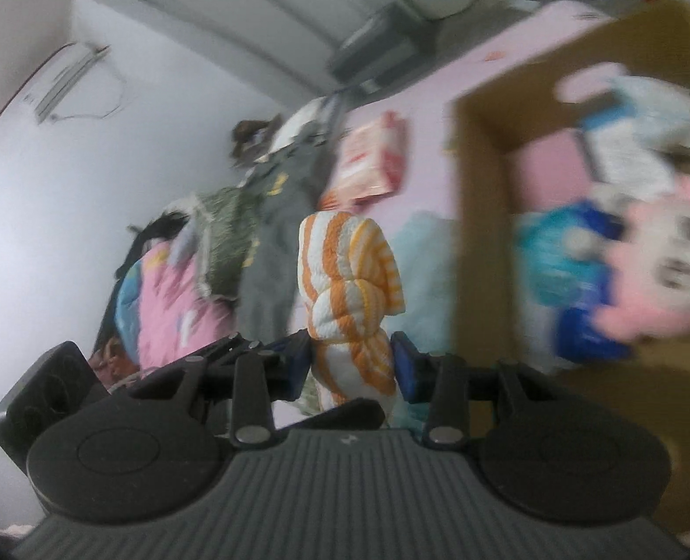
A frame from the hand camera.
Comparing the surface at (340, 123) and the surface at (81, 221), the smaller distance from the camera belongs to the surface at (340, 123).
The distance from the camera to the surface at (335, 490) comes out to 1.8 in.
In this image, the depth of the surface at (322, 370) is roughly 4.7 in.
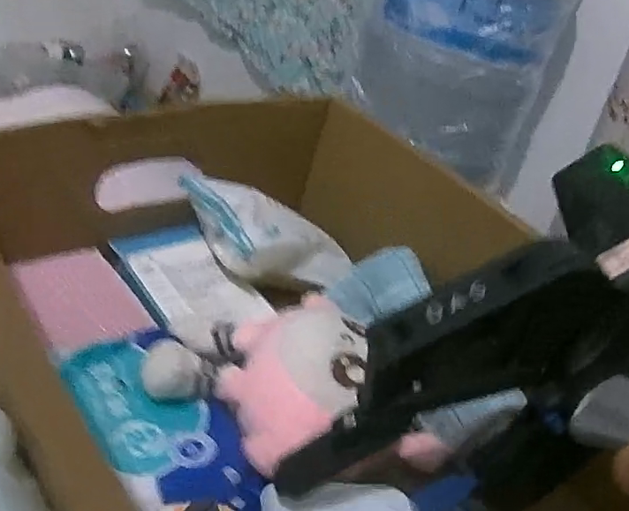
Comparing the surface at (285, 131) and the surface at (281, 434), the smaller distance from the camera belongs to the surface at (281, 434).
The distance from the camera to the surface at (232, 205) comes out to 16.6 in.
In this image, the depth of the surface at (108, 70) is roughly 71.9 in.
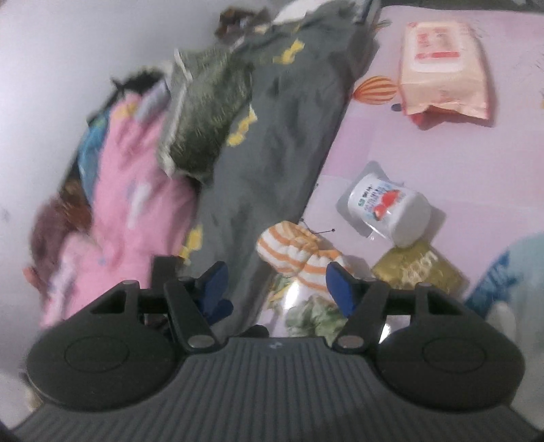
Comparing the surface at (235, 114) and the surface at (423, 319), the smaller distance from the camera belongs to the surface at (423, 319).
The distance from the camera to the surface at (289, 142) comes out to 13.0 in.
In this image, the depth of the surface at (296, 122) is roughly 13.2 in.
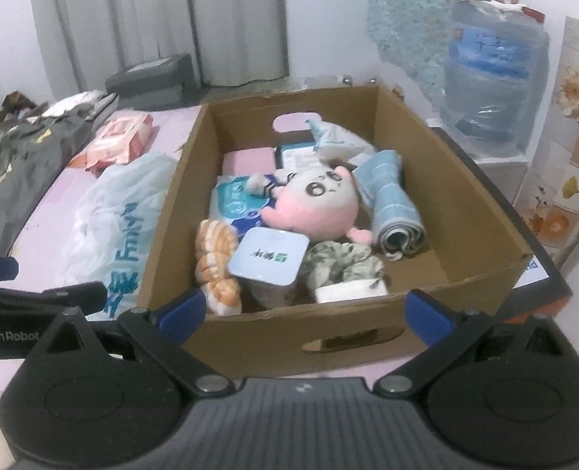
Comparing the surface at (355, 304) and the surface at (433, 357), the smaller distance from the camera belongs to the surface at (433, 357).
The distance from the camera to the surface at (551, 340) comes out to 2.4 in.
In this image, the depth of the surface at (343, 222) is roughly 13.2 in.
